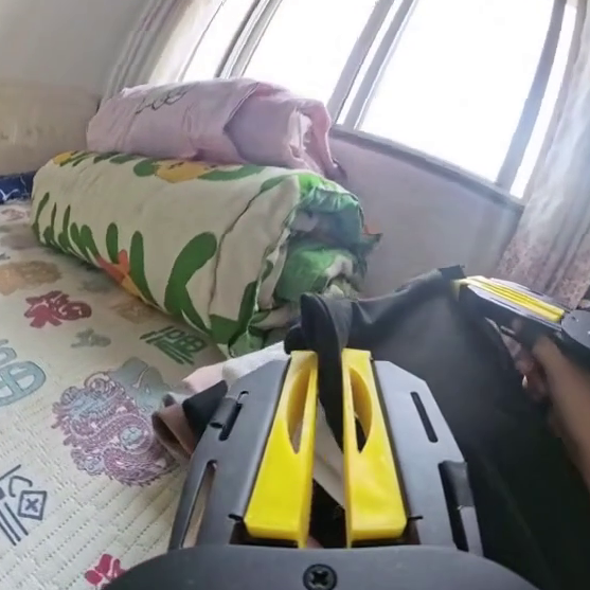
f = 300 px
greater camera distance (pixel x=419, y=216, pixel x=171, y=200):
pixel x=419, y=216
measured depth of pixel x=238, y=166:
632 mm
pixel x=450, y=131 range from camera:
1158 mm
